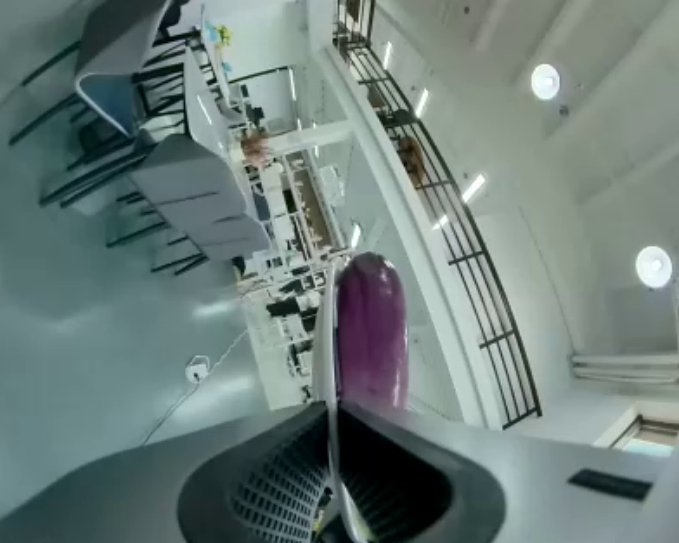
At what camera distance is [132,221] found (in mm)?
1442

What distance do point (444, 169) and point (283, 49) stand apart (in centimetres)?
528.6

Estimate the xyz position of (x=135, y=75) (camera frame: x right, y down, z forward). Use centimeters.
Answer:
(-101.3, -99.9, 92.5)

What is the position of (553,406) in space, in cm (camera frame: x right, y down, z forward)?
(369.4, 229.7, 349.6)

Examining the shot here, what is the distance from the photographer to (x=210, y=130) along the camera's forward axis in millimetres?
1089

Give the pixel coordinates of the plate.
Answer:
[331,353]

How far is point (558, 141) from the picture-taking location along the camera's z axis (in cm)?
403.5

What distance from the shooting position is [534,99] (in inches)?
166.51

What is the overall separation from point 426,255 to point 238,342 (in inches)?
111.90

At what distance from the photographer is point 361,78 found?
493.5 centimetres

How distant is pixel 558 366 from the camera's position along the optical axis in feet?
12.149

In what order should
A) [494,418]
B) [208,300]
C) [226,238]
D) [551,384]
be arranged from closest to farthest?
[226,238], [208,300], [494,418], [551,384]

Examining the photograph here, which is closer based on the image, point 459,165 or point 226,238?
point 226,238

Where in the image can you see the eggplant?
[369,339]

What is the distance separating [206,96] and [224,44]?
51.95 inches

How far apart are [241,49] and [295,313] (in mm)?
6835

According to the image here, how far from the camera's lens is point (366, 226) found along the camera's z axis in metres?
5.851

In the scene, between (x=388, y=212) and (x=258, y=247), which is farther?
(x=388, y=212)

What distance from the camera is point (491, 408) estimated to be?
3.202 meters
